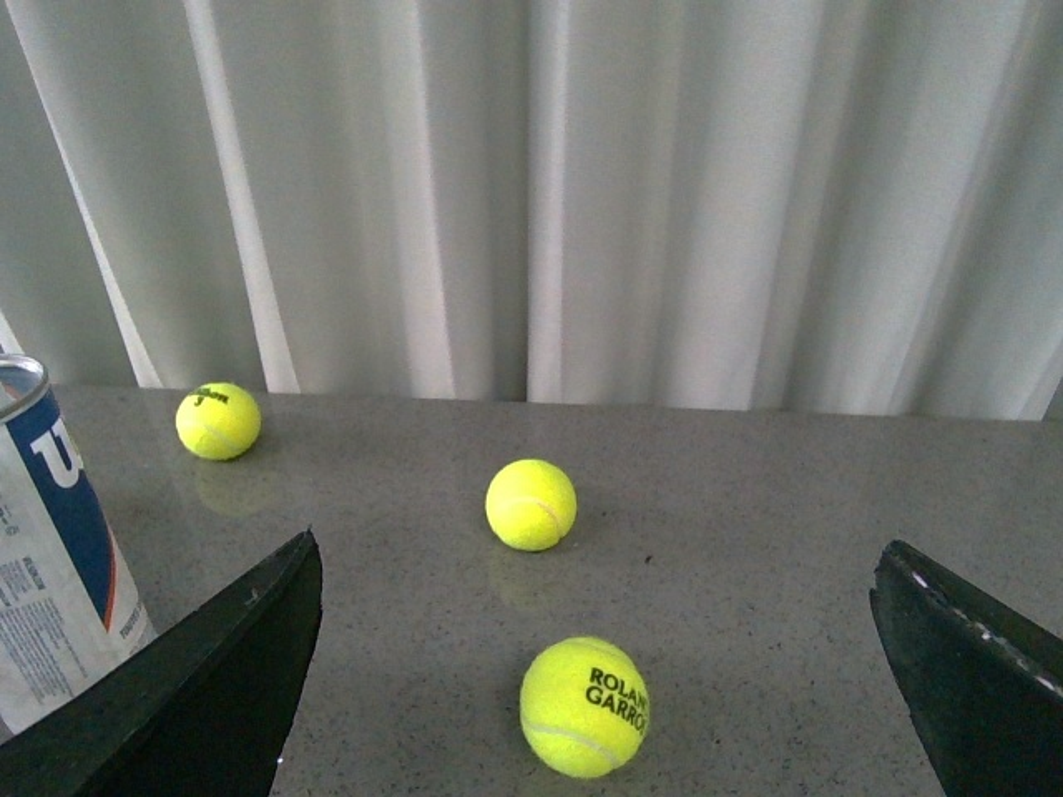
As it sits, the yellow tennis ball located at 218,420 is 6.5 centimeters tall.
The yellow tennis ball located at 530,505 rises 6.2 centimeters from the tabletop.
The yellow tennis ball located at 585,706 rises 6.7 centimeters from the tabletop.
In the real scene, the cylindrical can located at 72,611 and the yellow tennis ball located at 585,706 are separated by 24.1 centimeters, point to point.
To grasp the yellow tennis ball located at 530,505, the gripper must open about 6.6 centimeters.
